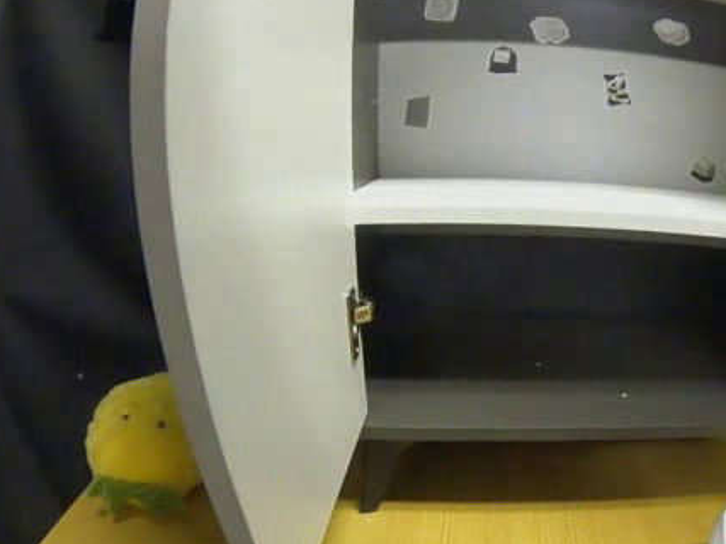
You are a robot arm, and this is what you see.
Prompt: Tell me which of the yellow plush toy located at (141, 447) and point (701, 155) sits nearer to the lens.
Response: The yellow plush toy located at (141, 447).

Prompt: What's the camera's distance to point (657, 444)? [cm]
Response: Around 53.4 centimetres.

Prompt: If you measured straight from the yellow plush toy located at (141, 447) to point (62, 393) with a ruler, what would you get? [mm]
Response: Around 469 millimetres.

